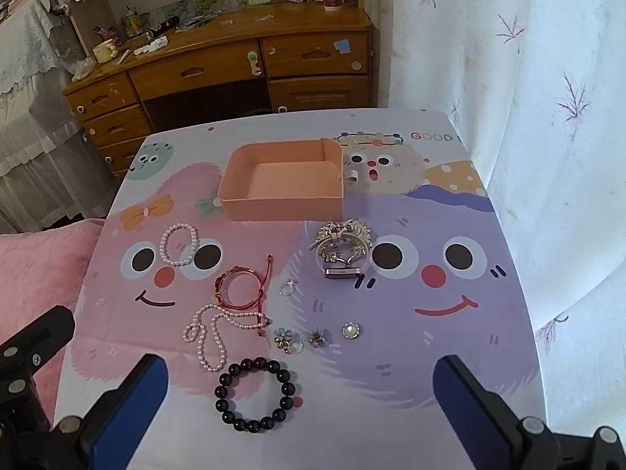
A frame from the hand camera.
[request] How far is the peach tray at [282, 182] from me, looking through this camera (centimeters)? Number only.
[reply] 49.4
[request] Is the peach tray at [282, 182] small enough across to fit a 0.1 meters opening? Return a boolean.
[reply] False
